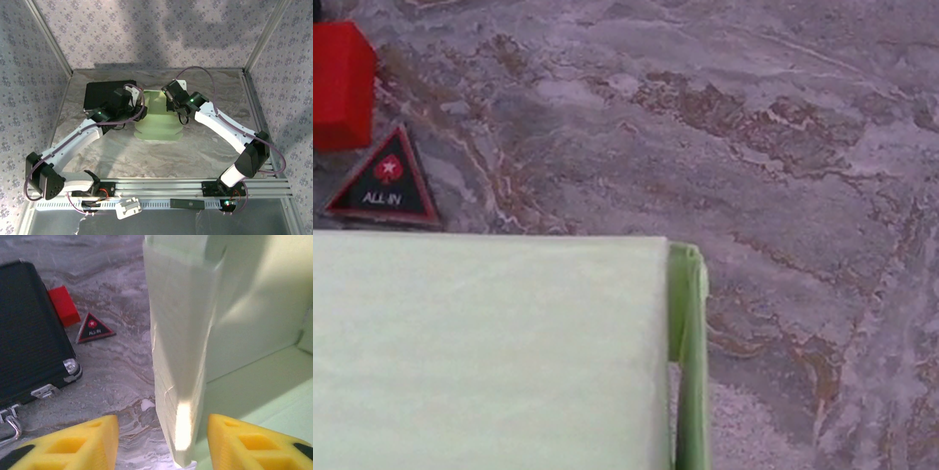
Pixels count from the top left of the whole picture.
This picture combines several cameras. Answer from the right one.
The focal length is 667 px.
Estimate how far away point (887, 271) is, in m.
0.33
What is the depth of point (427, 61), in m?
0.37
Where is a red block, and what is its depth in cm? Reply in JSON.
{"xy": [332, 84], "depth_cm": 33.9}
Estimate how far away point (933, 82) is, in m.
0.35
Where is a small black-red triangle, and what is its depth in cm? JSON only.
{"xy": [383, 189], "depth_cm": 34.5}
